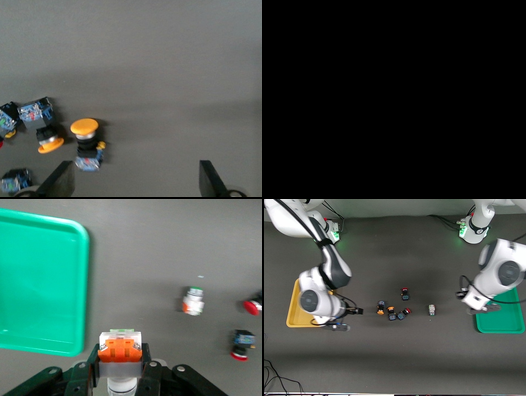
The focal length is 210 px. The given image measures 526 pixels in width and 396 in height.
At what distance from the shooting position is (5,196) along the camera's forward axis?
0.428 metres

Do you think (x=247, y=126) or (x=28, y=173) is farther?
(x=28, y=173)

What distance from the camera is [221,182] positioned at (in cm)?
11.6

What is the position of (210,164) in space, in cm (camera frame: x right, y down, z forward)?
(5.3, 4.4, 13.8)

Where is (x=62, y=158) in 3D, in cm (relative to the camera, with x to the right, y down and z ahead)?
(-11.7, 10.2, 37.7)

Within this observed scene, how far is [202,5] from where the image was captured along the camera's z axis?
26.0 centimetres

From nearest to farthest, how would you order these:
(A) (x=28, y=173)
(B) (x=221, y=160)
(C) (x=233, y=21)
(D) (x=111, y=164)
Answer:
(C) (x=233, y=21), (B) (x=221, y=160), (D) (x=111, y=164), (A) (x=28, y=173)

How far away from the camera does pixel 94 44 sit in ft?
0.984

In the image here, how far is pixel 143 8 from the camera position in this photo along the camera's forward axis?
0.896 ft

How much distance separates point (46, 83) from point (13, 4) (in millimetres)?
115

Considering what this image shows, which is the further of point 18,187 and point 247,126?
point 18,187

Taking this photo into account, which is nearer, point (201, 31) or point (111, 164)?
point (201, 31)

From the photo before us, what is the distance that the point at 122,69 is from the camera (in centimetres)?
30.6

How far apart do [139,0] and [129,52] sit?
0.069 meters

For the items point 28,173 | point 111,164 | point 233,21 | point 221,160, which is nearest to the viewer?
point 233,21

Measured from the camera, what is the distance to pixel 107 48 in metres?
0.299

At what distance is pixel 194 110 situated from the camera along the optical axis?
12.23 inches

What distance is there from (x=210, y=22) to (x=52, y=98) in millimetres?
256

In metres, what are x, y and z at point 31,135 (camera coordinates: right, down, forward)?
(-0.166, 0.061, 0.370)

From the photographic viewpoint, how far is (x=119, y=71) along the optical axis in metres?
0.308

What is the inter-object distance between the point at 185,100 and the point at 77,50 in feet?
0.558

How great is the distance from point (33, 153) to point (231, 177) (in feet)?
1.104

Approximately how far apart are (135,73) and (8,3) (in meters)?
0.198
